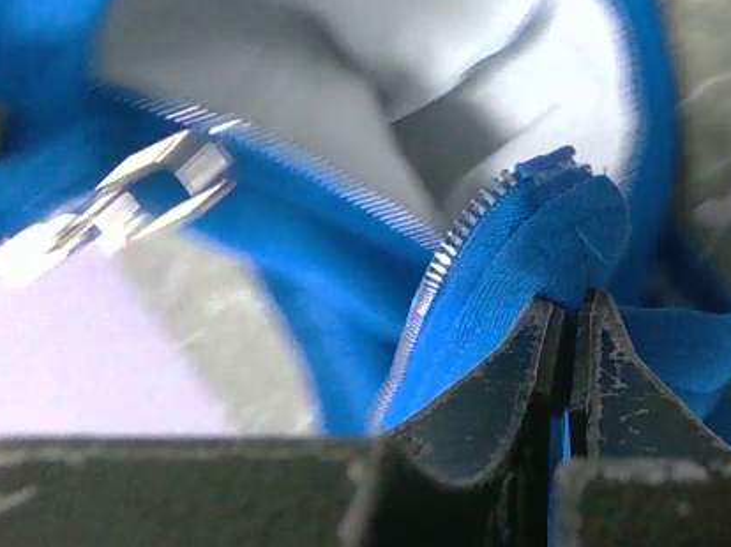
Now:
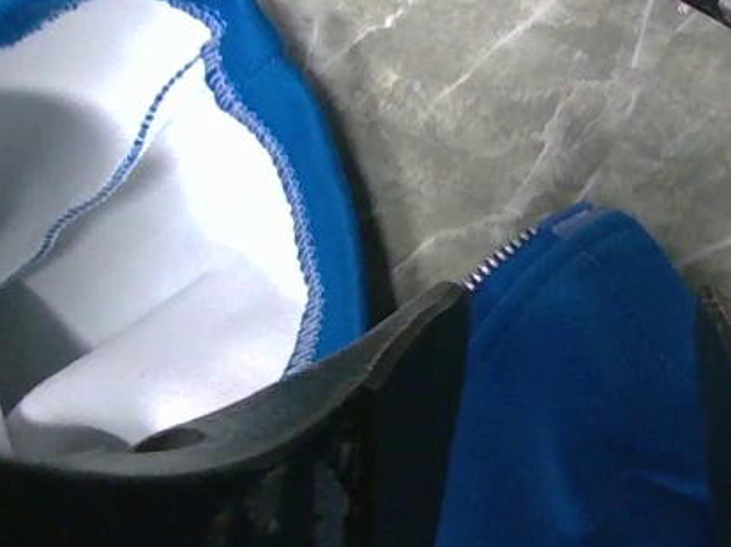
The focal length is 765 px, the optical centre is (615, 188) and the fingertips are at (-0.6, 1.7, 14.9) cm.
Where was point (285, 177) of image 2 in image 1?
[630, 38]
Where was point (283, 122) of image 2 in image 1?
out of view
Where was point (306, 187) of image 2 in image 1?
[642, 45]
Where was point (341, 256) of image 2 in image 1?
[658, 93]
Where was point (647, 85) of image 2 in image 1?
out of view
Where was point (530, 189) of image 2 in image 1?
out of view
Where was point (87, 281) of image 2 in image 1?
[485, 106]
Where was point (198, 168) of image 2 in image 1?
[564, 34]
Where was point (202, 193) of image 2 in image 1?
[561, 50]
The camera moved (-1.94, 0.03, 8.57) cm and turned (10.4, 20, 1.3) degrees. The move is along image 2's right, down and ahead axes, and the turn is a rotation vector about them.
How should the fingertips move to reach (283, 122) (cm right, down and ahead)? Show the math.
In image 1: out of view, so can't triangulate
Estimated depth ~ 19.1 cm
Right of the camera = (x - centre x) * depth / focal length = (283 - 615) * 19.1 / 765 = -8.3 cm
Down from the camera = (y - centre y) * depth / focal length = (122 - 188) * 19.1 / 765 = -1.6 cm
Offset = (right, down, depth) - fingertips = (-8.3, -1.6, 19.1) - (-0.6, 1.7, 14.9) = (-7.7, -3.3, 4.2) cm
If I closed now, would that point be between the fingertips? no
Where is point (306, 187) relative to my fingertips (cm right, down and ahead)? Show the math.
In image 1: (642, 45)
Lens distortion: too large to triangulate
Estimated depth ~ 18.7 cm
Right of the camera = (x - centre x) * depth / focal length = (306 - 615) * 18.7 / 765 = -7.6 cm
Down from the camera = (y - centre y) * depth / focal length = (187 - 188) * 18.7 / 765 = 0.0 cm
Offset = (right, down, depth) - fingertips = (-7.6, 0.0, 18.7) - (-0.6, 1.7, 14.9) = (-7.0, -1.7, 3.8) cm
If I closed now, would that point be between the fingertips? no
